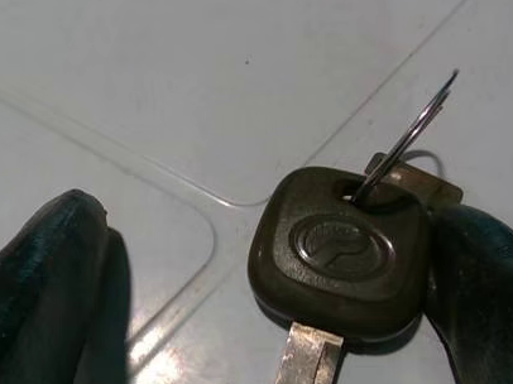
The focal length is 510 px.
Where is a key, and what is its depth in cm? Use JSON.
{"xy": [339, 246], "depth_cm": 9.3}
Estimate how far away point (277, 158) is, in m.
0.121
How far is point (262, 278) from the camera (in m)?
0.093
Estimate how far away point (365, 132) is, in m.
0.124
